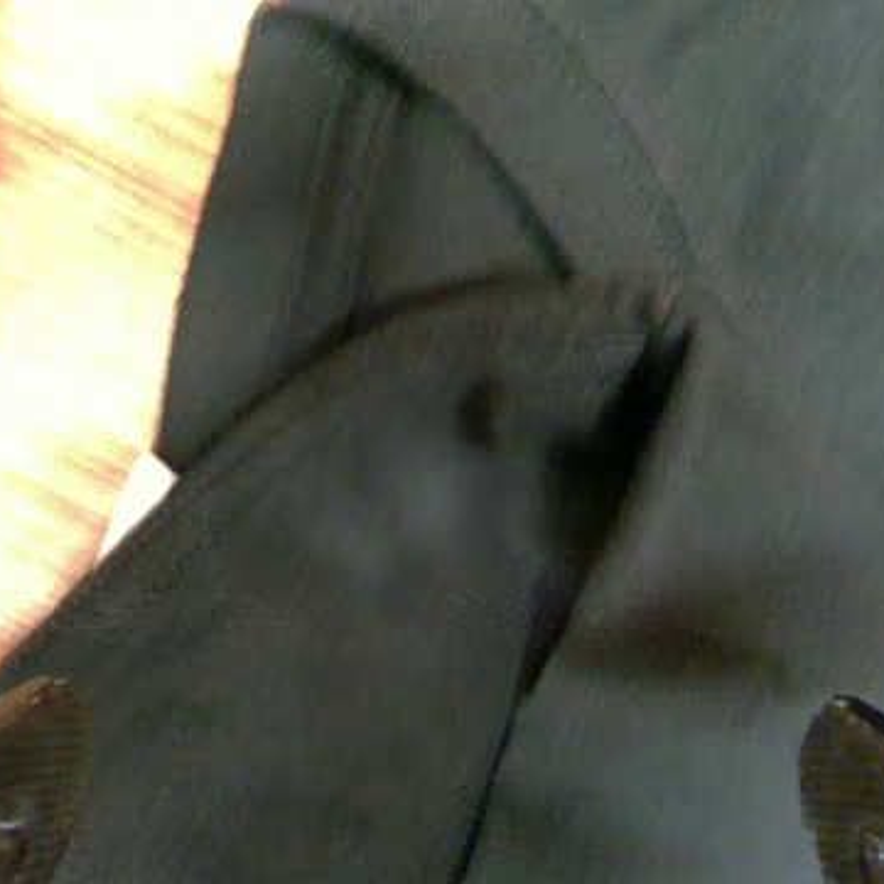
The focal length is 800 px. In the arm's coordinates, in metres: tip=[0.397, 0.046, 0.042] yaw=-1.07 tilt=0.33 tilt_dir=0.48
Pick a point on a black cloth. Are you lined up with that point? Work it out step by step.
Black cloth: pixel (794, 457)
Where the gripper would land: (442, 595)
Error right in the image ~ 0.061 m
Error up in the image ~ 0.026 m
Image right, in the arm's axes = (cos(yaw), sin(yaw)) = (cos(-1.07), sin(-1.07)) = (0.480, -0.877)
Image up, in the arm's axes = (-sin(yaw), cos(yaw)) = (0.877, 0.480)
Move = error right * image right + error up * image up = 0.061 * (0.480, -0.877) + 0.026 * (0.877, 0.480) = (0.052, -0.041) m
New position = tip + move = (0.397, 0.046) + (0.052, -0.041) = (0.449, 0.005) m
Distance to move = sqrt(0.052**2 + (-0.041)**2) = 0.066 m
Lined up (within 0.02 m)? 0.066 >= 0.02, so no
